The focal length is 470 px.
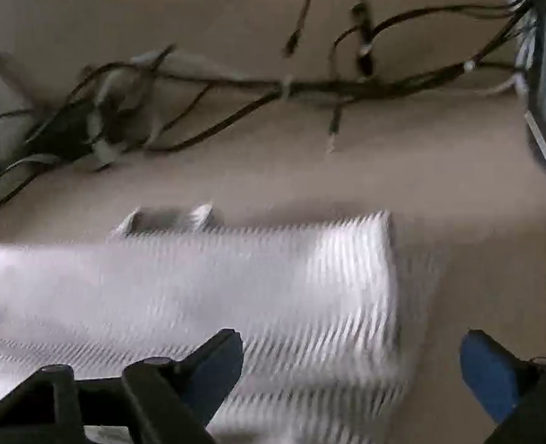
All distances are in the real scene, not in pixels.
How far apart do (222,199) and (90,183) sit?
14.6 centimetres

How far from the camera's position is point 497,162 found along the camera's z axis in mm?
306

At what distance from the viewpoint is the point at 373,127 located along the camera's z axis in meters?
0.366

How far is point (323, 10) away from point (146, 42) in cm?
16.9

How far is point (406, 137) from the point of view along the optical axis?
347mm

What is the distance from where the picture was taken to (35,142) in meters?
0.428

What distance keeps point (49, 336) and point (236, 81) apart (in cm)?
25.6

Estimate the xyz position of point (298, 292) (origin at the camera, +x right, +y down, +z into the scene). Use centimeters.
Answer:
(1.1, 3.3, 21.4)

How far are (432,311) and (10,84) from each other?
0.523m

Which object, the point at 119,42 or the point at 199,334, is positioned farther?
the point at 119,42

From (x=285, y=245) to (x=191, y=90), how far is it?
0.273m

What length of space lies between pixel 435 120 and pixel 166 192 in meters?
0.223

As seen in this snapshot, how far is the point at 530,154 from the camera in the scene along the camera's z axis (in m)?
0.305

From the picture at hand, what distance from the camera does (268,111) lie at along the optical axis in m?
0.411

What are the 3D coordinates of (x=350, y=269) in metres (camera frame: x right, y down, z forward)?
(0.034, 0.021, 0.205)

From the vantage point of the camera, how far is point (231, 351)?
129 mm

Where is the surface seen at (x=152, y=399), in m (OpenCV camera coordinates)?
(-0.024, 0.033, 0.083)

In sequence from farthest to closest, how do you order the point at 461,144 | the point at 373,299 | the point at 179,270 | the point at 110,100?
the point at 110,100, the point at 461,144, the point at 179,270, the point at 373,299

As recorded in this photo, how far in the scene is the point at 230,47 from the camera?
388 millimetres

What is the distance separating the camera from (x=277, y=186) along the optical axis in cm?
33.7

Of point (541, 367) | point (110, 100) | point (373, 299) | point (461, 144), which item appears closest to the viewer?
point (541, 367)

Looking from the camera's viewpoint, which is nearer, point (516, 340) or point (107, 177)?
point (516, 340)

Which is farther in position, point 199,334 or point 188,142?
point 188,142
